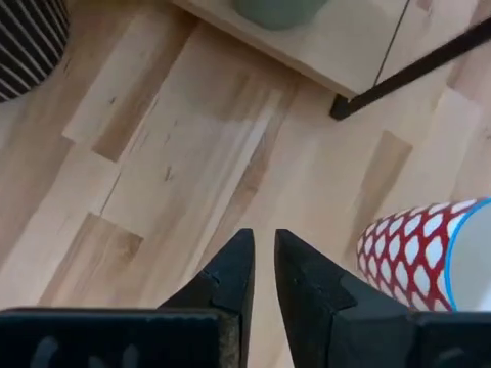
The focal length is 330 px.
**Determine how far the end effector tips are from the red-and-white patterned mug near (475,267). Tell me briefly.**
Close to 19.3 cm.

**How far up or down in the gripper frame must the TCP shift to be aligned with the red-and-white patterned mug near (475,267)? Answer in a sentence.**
You'd move 7.2 cm down.

